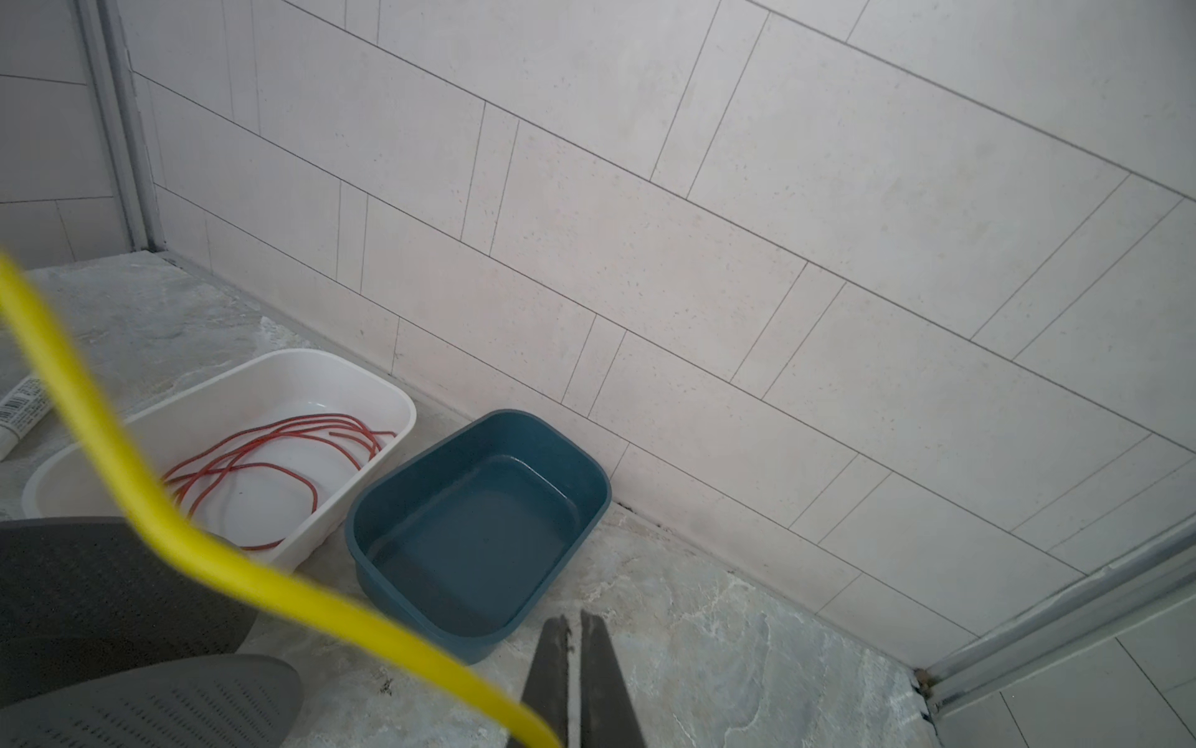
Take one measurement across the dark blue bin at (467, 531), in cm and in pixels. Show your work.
Physical size: about 17.8 cm
Edges: (399, 467), (550, 583)
Size in pixels = sqrt((550 - 399)^2 + (583 - 467)^2) = 190 px
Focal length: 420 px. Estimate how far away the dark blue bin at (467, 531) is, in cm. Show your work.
Depth = focal length * physical size / size in pixels = 420 * 17.8 / 190 = 39.3 cm
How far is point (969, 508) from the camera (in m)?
0.43
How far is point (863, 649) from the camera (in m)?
0.51
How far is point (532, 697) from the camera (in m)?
0.07
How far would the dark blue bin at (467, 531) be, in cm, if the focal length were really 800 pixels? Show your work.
Depth = focal length * physical size / size in pixels = 800 * 17.8 / 190 = 74.9 cm
